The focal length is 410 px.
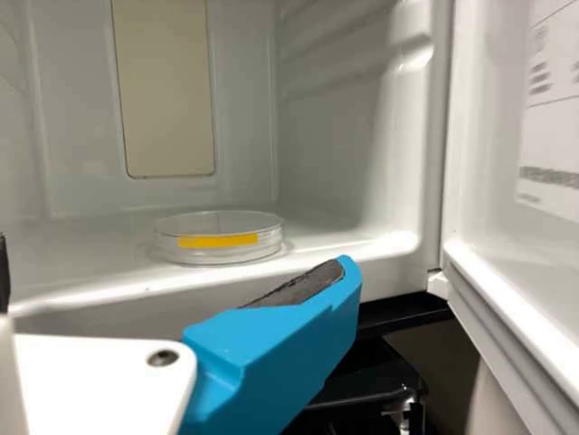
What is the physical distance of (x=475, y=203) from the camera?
23.5cm

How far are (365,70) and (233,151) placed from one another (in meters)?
0.205

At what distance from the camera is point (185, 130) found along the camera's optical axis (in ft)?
1.476

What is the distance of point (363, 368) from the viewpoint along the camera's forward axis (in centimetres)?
28.0

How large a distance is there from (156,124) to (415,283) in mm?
319

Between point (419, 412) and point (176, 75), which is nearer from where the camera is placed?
point (419, 412)

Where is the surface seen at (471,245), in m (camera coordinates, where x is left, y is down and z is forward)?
(-0.106, 0.016, 0.238)

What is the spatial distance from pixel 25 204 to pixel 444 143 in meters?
0.374

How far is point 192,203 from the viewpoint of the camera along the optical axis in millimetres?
464

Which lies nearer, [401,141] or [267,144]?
[401,141]

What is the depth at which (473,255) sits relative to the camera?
23.3 cm

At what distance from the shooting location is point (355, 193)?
33.1 cm

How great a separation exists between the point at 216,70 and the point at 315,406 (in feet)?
1.155

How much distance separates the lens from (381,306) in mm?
256

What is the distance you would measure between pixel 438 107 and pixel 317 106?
157mm

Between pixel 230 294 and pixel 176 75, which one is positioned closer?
pixel 230 294

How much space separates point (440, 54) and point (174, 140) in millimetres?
298

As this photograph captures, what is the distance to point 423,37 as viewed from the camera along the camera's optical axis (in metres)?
0.247

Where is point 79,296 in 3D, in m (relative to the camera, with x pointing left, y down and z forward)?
(0.102, 0.039, 0.200)

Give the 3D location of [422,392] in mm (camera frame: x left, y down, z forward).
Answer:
(-85, 111, 260)

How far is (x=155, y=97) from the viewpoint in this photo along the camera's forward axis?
43.4cm
